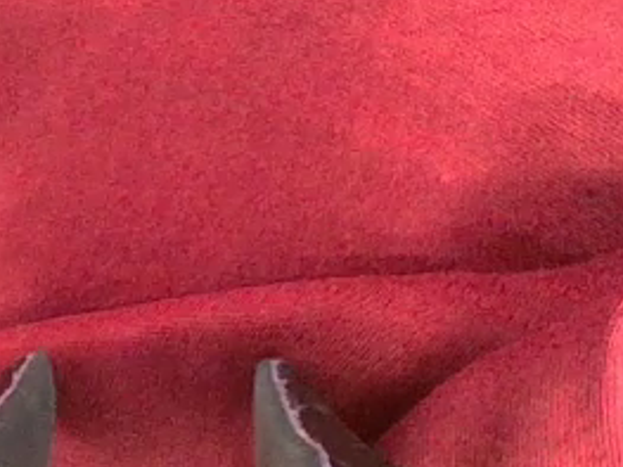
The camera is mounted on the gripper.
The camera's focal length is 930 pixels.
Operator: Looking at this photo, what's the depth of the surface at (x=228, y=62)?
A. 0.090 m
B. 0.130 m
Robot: B.
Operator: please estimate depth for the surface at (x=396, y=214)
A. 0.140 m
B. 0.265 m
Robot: A.
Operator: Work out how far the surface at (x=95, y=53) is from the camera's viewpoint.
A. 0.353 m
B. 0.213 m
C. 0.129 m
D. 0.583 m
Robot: C.
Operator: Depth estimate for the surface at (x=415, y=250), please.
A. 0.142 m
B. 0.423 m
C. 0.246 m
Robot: A.
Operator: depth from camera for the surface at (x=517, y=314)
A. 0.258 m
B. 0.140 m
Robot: B.
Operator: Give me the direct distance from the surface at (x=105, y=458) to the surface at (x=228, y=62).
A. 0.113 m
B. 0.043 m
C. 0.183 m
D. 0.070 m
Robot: D.
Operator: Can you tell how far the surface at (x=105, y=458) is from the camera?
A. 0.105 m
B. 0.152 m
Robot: B.
